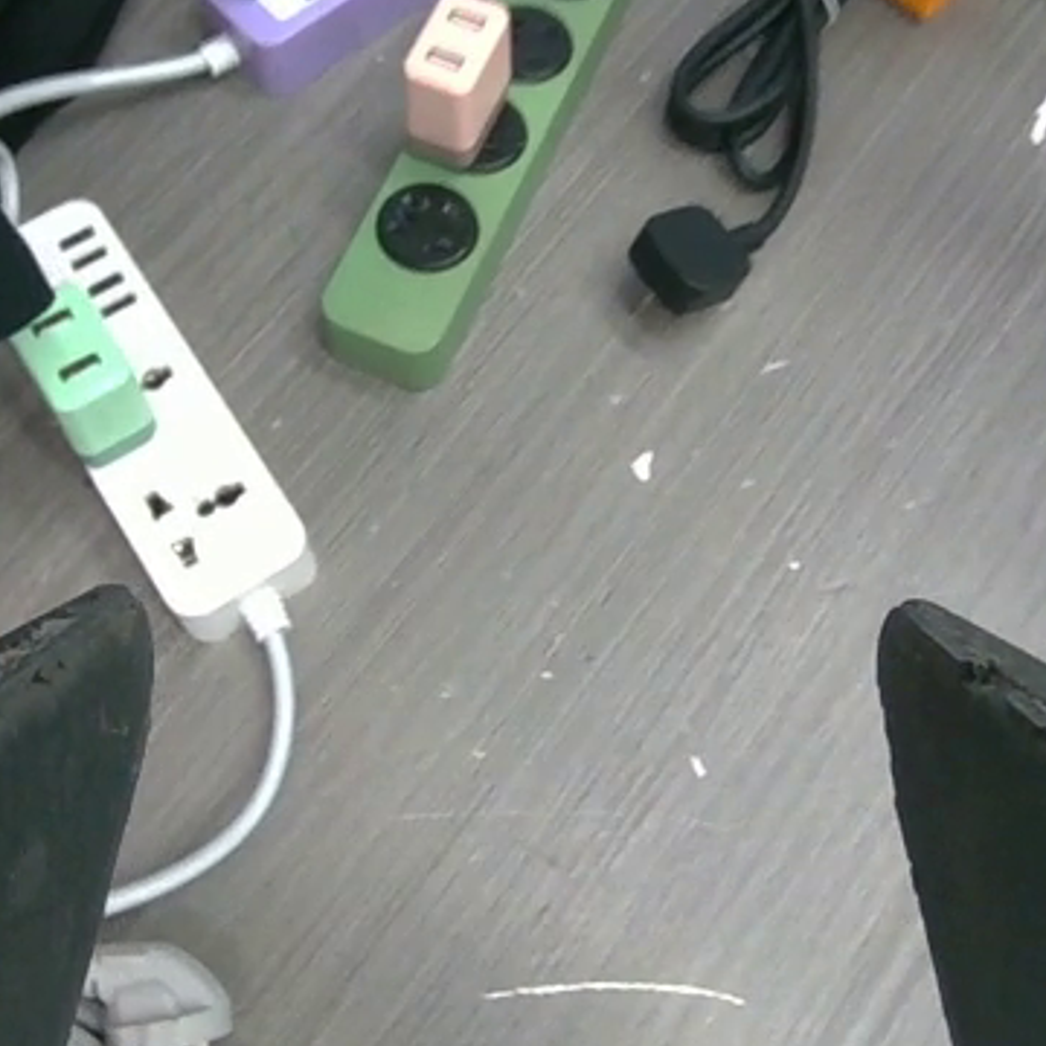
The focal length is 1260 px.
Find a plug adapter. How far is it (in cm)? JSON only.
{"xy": [690, 257], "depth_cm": 43.5}
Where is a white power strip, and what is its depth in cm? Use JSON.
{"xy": [193, 495], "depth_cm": 40.4}
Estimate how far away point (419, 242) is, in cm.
44.1
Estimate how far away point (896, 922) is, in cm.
39.7
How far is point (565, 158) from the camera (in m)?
0.493
